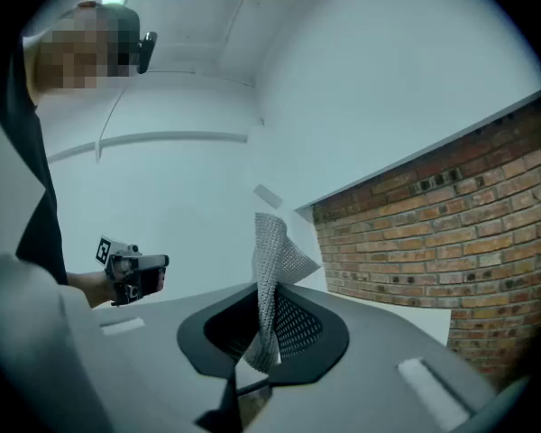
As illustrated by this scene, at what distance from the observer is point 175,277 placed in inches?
25.57

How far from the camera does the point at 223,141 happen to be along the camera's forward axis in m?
1.002

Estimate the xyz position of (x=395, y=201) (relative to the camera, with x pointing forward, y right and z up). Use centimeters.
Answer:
(50.3, 58.4, 7.1)

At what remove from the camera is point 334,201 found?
32.72 inches

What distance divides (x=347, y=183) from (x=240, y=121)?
1.036m

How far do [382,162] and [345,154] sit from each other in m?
0.183

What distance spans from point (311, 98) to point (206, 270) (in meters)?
1.219

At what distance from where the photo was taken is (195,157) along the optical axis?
87.6cm

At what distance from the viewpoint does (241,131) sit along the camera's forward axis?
1020 mm

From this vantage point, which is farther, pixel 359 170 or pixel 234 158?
pixel 234 158

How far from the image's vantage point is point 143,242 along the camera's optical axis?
2.038 feet

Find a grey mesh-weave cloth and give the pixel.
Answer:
(272, 253)

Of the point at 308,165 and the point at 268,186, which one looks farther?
the point at 268,186

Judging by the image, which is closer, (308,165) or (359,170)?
(359,170)

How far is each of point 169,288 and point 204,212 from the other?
1.663ft

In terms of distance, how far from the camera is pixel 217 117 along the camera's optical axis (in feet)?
3.149

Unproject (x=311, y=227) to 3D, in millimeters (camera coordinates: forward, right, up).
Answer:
(1015, 315, -86)

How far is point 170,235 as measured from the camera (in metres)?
0.698
